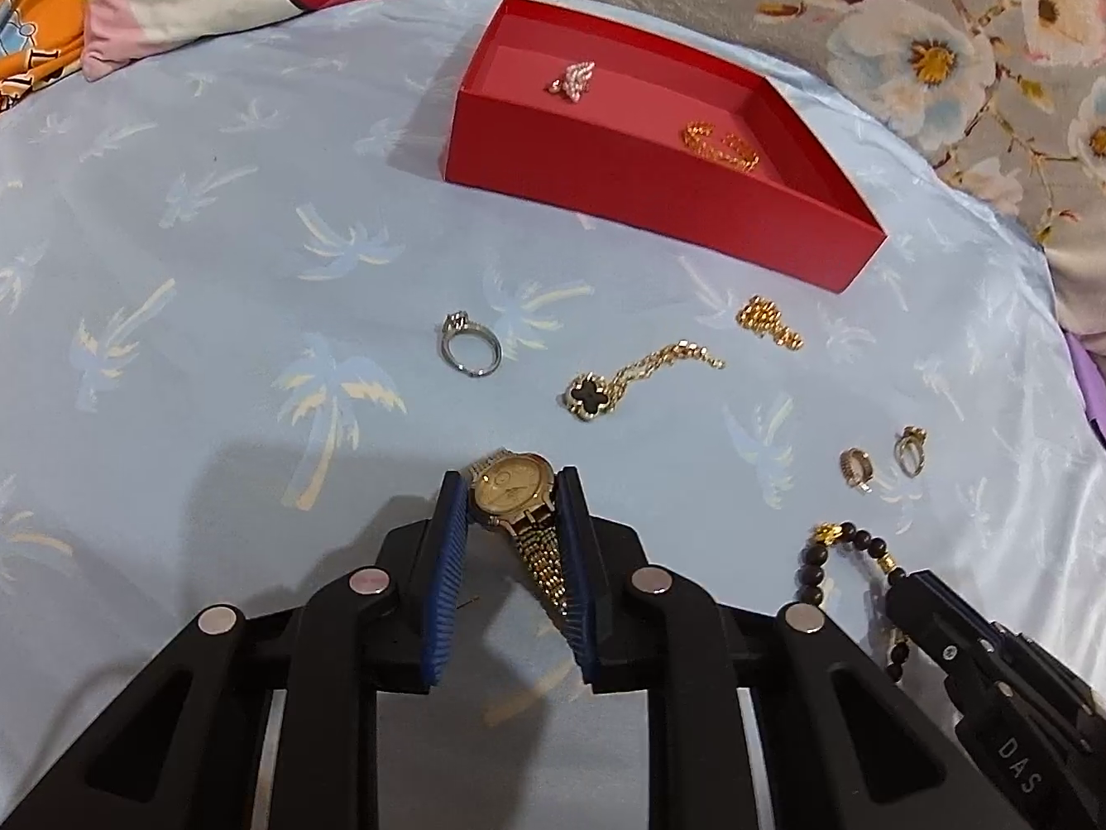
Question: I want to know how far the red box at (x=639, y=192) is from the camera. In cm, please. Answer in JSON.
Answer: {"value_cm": 22.7}

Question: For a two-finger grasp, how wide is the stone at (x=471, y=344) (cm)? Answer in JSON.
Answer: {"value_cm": 2.5}

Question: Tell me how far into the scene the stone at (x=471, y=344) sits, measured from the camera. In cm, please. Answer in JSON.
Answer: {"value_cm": 17.6}

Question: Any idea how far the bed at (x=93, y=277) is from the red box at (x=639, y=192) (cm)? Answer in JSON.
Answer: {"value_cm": 24.5}

